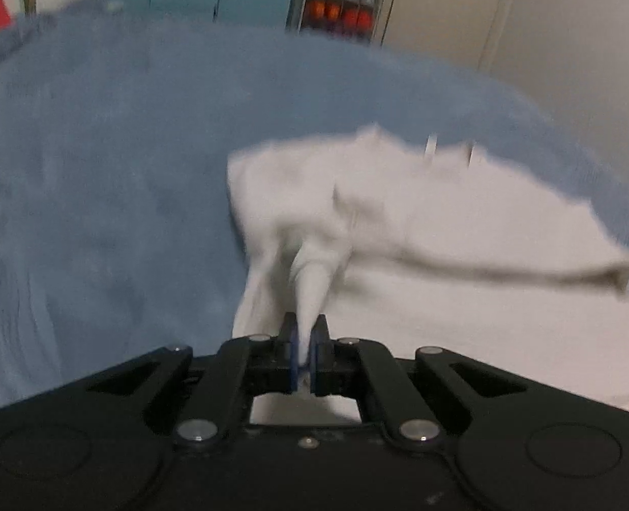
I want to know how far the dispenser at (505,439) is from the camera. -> I can't find the dispenser in this picture.
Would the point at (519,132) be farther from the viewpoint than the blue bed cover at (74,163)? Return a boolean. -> true
